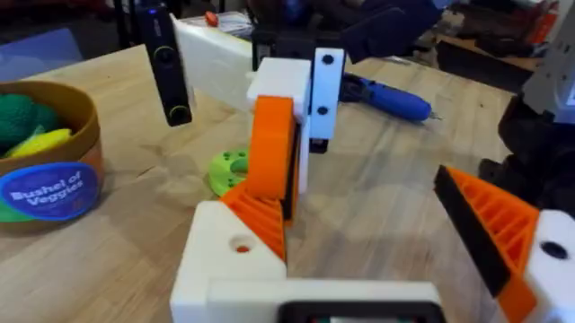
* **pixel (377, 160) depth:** 49 centimeters.
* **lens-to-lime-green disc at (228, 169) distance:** 40 centimeters.
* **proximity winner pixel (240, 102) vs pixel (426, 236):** Pixel (240, 102).
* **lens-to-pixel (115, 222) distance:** 34 centimeters.
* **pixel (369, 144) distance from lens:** 53 centimeters.
